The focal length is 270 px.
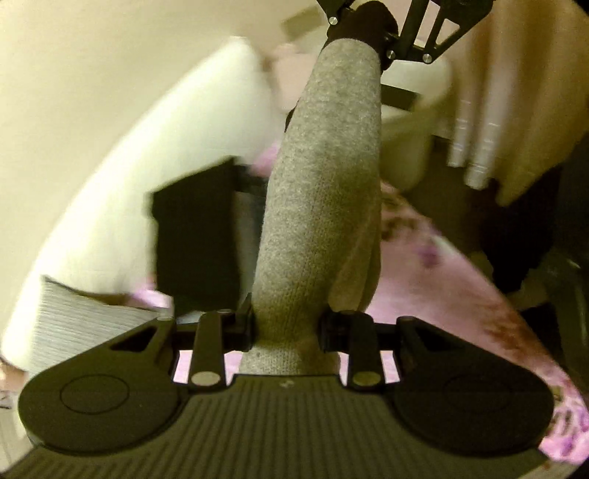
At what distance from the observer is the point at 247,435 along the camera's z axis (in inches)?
1.74

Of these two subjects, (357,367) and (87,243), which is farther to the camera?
(87,243)

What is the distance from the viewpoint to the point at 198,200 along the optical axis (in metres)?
0.451

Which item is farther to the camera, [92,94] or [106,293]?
[106,293]

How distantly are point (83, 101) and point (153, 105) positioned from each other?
21.6 centimetres

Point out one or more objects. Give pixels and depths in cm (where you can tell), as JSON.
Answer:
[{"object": "folded grey knit garment", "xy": [324, 192], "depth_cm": 12.8}, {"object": "white bin", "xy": [409, 122]}, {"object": "pale curtain", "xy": [515, 92]}]

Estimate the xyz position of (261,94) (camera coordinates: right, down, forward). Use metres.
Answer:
(-0.076, -0.371, 0.615)

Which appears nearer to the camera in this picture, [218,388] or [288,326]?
[218,388]

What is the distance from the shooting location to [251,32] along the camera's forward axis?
629 millimetres

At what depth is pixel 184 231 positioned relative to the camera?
18.05 inches

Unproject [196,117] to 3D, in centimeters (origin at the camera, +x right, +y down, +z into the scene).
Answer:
(-22.9, -30.0, 58.0)

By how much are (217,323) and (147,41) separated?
29.87 inches

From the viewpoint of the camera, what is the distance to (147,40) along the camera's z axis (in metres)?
0.487

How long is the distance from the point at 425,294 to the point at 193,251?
43.0cm

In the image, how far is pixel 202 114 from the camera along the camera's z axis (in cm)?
58.2

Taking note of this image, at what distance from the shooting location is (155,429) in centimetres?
4.1

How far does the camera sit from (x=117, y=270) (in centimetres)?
67.0

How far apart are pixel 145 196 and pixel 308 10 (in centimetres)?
78.0
